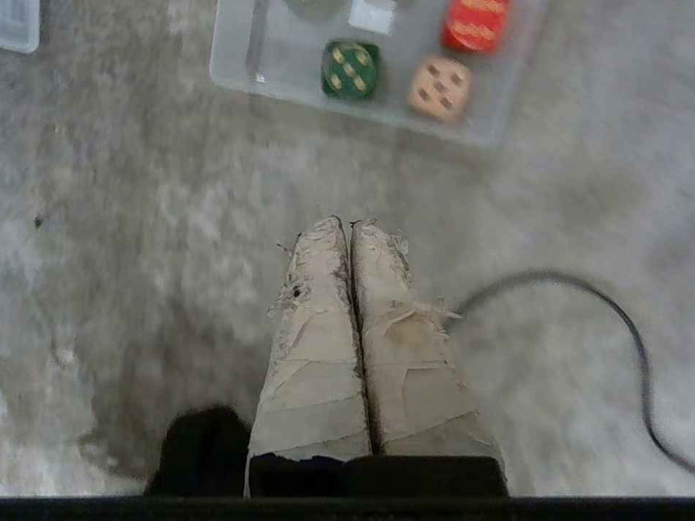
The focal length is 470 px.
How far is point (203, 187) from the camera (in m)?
0.548
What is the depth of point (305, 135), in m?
0.508
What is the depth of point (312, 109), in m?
0.496
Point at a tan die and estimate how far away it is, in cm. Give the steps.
Pixel: (441, 84)
Edge pixels: (414, 77), (468, 97)
Apparent size = √((468 - 414)² + (97 - 77)²) = 58 px
True size ≈ 5.3 cm
Distance = focal length × true size / apparent size = 470 × 5.3 / 58 = 42.9 cm
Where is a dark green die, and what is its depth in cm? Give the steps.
Pixel: (351, 56)
Edge pixels: (347, 99), (352, 40)
Apparent size = √((352 - 347)² + (99 - 40)²) = 59 px
True size ≈ 5.1 cm
Distance = focal length × true size / apparent size = 470 × 5.1 / 59 = 40.6 cm
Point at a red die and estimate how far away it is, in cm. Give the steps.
Pixel: (470, 33)
Edge pixels: (444, 23), (504, 26)
Apparent size = √((504 - 444)² + (26 - 23)²) = 60 px
True size ≈ 5.0 cm
Distance = focal length × true size / apparent size = 470 × 5.0 / 60 = 39.2 cm
